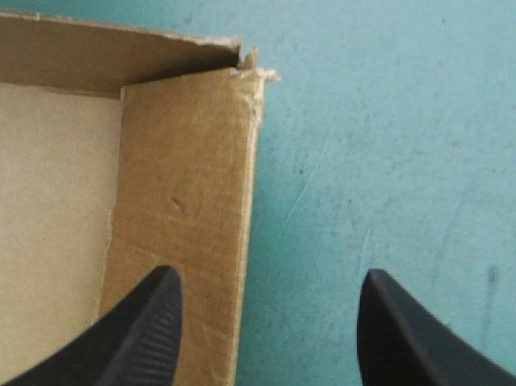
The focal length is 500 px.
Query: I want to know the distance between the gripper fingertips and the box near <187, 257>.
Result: ~77 millimetres
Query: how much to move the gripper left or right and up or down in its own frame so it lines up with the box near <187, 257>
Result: left by 32 millimetres, then down by 26 millimetres
